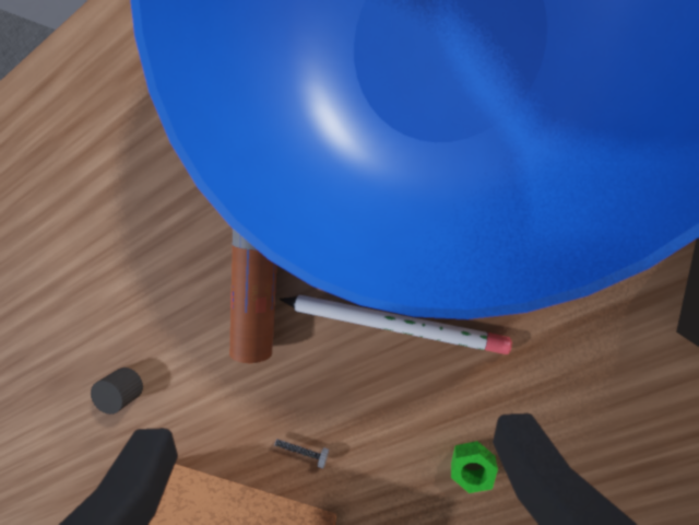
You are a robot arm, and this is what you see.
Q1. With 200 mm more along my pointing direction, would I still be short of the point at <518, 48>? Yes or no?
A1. no

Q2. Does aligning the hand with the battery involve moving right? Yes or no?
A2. no

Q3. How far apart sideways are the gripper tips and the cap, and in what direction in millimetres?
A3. My estimate is 119 mm left.

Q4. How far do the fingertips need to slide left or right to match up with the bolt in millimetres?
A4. Estimate: 17 mm left.

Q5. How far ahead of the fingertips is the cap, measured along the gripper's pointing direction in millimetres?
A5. The cap: 98 mm.

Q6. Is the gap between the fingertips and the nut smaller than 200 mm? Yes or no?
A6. yes

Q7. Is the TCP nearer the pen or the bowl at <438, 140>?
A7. The pen is nearer.

